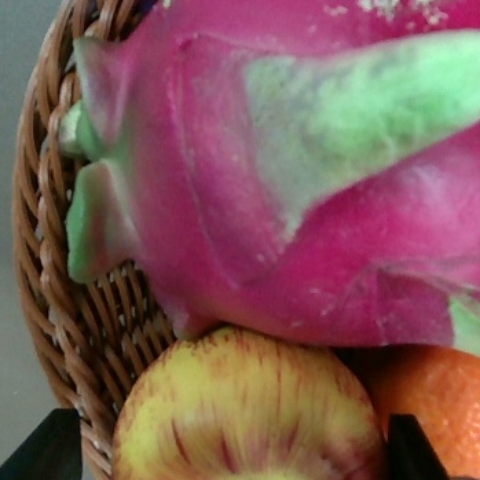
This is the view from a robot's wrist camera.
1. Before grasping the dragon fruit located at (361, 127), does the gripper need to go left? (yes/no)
No
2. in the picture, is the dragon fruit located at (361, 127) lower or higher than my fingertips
Higher
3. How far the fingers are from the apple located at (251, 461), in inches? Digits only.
1.9
